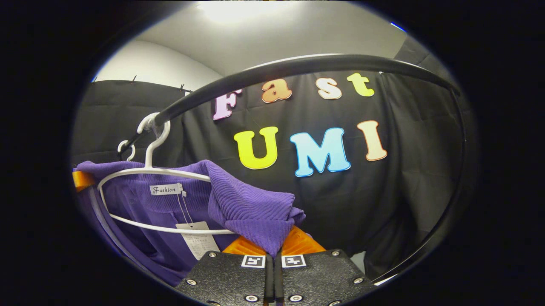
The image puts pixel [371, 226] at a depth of 72.0 cm.
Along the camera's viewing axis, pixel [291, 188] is 85.6 cm out.
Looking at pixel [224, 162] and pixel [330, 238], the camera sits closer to pixel [330, 238].
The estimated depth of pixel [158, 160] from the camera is 80.9 cm.
